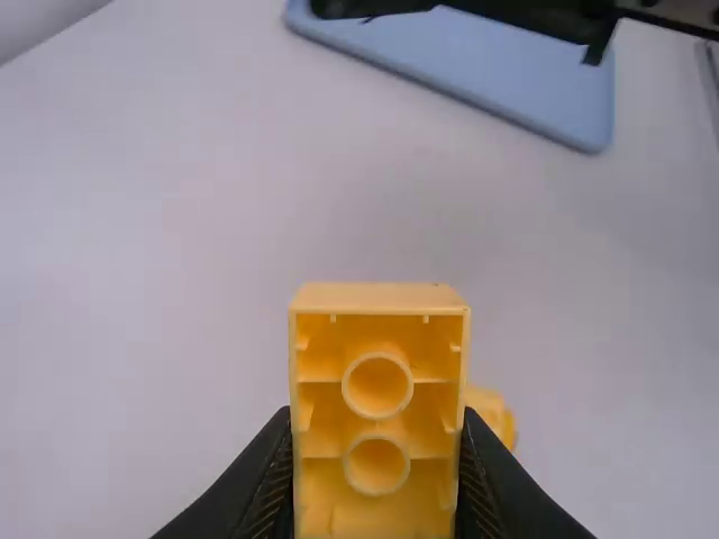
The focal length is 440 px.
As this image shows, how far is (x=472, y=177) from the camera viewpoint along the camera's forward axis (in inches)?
15.70

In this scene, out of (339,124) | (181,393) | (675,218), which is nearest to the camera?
(181,393)

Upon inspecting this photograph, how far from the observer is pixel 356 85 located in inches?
17.20

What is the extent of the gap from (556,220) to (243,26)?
37.1 cm

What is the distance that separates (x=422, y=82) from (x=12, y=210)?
38.0 centimetres

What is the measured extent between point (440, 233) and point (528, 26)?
213mm

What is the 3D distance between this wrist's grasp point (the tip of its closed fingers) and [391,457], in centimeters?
1.2

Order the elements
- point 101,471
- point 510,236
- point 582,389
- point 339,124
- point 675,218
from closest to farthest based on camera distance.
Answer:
point 101,471
point 582,389
point 510,236
point 339,124
point 675,218

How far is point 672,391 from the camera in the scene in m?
0.319

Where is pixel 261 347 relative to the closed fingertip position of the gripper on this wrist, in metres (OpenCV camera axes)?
(-0.066, 0.011, 0.173)

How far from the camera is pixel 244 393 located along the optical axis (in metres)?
0.251

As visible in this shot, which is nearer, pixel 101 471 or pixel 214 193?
pixel 101 471

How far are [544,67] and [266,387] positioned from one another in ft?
1.621

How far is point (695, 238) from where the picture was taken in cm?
42.4

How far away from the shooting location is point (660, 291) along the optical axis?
14.66 inches

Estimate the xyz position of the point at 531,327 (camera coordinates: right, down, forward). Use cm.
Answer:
(12.0, 3.9, 32.2)

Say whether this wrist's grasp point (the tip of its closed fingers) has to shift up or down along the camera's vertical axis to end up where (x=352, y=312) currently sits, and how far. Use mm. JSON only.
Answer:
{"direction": "up", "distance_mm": 28}

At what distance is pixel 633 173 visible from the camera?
46.2 centimetres

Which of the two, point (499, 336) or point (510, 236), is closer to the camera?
point (499, 336)

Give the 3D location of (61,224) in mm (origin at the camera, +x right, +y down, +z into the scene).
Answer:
(-201, -32, 283)

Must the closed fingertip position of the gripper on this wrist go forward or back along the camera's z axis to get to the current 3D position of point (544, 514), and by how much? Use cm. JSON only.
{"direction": "back", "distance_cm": 4.0}

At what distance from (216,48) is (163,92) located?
85mm

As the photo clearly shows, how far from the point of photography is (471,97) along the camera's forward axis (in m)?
0.461

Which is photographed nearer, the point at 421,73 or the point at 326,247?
the point at 326,247

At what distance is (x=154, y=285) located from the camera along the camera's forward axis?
0.899 feet

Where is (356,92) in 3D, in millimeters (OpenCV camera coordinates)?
(-12, -179, 431)

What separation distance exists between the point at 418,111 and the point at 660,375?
12.29 inches
